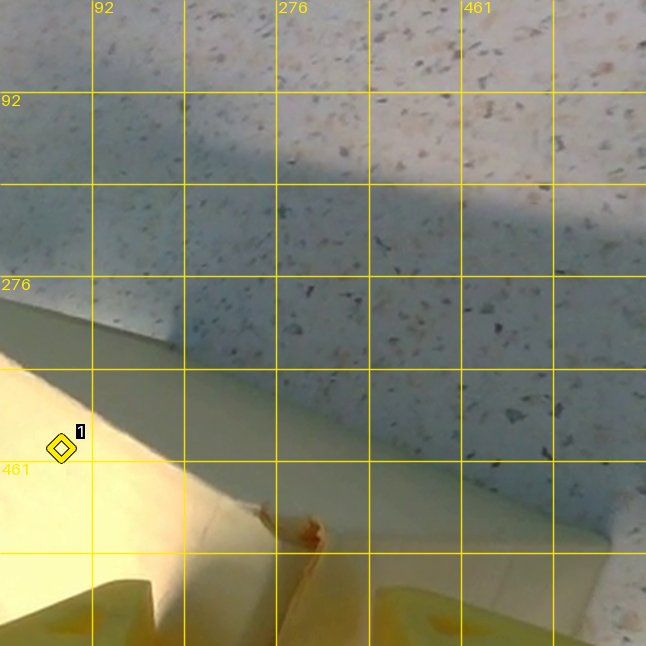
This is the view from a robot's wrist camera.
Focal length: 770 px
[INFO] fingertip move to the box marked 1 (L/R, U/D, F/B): left: 3.1cm, then up: 0.6cm, then forward: 2.8cm
